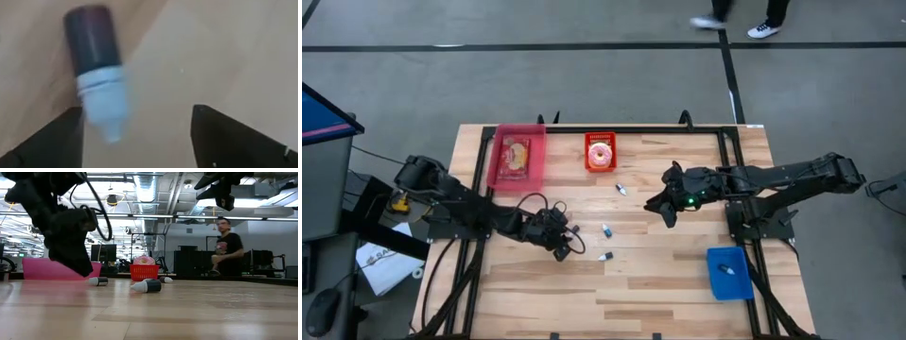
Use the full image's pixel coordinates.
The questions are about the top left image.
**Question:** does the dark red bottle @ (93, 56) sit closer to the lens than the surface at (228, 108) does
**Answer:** yes

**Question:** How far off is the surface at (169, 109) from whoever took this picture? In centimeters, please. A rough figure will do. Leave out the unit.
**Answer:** 14

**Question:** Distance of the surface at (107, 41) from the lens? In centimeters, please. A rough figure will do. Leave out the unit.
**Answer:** 13

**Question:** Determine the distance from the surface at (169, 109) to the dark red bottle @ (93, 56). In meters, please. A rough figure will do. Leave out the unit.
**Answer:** 0.04

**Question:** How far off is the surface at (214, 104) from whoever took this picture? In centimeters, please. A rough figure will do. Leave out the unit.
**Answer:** 15

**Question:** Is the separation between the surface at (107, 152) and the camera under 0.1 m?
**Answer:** no

